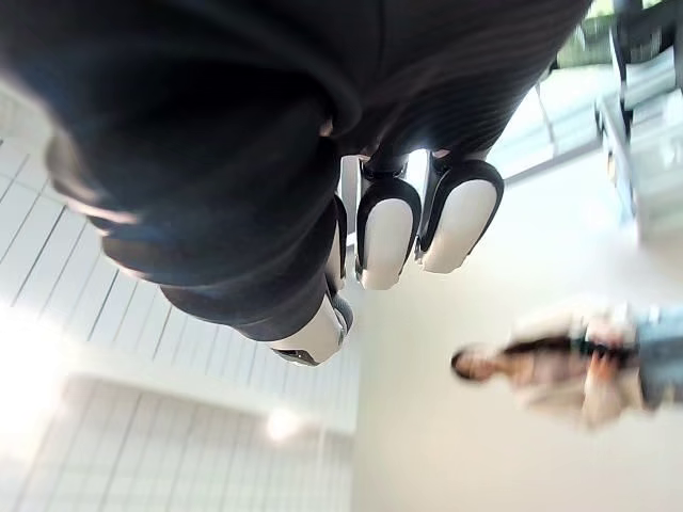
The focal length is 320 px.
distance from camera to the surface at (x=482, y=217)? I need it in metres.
0.103 m.
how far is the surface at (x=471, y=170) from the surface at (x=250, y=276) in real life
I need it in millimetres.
70 mm.
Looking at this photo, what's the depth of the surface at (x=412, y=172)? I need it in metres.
0.104 m.
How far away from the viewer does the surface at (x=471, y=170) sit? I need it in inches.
3.6 in.
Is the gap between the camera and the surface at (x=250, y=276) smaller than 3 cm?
No.
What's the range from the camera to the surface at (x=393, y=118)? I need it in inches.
2.8 in.
